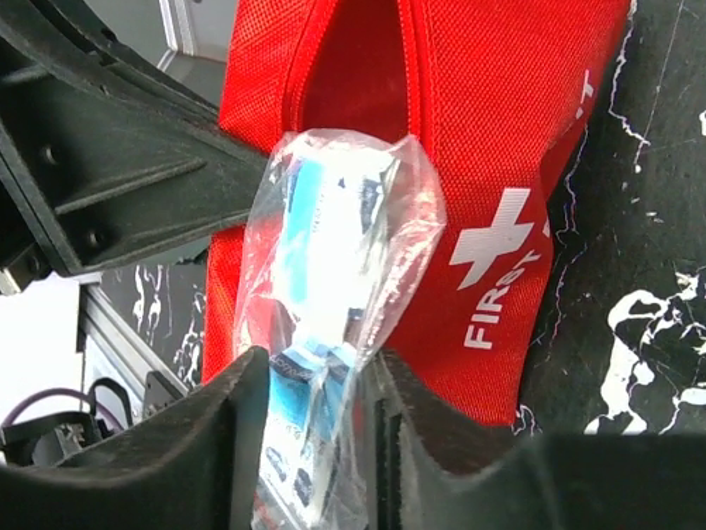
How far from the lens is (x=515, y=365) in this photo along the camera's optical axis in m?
0.23

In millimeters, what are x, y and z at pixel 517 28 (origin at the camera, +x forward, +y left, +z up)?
(160, -47, 67)

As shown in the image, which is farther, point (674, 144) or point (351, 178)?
point (674, 144)

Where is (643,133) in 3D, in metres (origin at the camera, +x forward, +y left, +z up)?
(0.207, -0.107, 0.048)

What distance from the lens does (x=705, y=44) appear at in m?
0.19

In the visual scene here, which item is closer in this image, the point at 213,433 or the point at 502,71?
the point at 213,433

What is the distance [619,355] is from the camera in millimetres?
213

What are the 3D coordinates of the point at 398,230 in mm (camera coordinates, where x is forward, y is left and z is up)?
(131, -11, 8)

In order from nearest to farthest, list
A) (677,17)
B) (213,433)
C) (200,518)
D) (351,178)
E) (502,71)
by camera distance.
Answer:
(200,518), (213,433), (351,178), (502,71), (677,17)

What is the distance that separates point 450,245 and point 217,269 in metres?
0.08

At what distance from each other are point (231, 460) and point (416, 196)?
76 mm

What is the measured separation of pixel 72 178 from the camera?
0.572ft

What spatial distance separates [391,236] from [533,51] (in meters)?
0.08

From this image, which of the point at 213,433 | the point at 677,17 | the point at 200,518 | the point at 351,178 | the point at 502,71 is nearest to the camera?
the point at 200,518

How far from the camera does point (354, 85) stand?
0.563 ft

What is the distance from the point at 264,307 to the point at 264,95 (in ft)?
0.21

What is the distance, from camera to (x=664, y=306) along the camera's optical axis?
20.2 cm

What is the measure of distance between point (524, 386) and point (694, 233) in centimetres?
9.2

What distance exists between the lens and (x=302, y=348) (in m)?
0.14

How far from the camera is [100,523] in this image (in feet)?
0.14

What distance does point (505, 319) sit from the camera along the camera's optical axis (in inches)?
8.56

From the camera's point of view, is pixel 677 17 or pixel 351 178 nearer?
pixel 351 178

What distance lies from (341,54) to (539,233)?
3.41 inches
